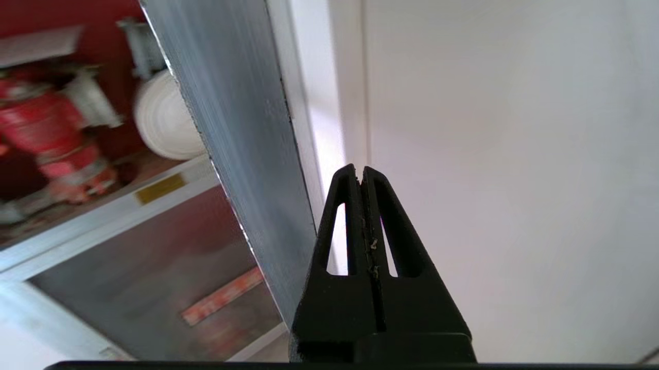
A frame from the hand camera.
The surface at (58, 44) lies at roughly 47.8 centimeters from the camera.
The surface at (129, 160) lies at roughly 69.5 centimeters from the camera.
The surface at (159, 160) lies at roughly 68.9 centimeters from the camera.
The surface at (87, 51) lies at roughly 59.3 centimeters from the camera.
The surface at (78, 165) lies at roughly 58.6 centimeters from the camera.
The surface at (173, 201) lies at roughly 67.5 centimeters from the camera.
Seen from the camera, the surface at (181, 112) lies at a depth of 62.9 centimeters.
